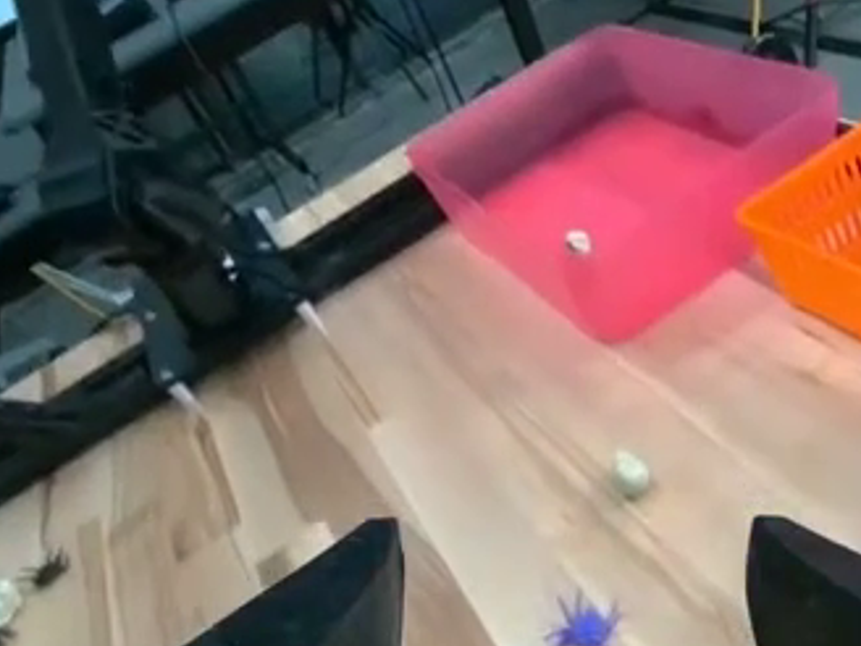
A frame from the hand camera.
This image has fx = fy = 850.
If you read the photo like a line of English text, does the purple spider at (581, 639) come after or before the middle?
after
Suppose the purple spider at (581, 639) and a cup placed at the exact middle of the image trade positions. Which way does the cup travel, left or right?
right
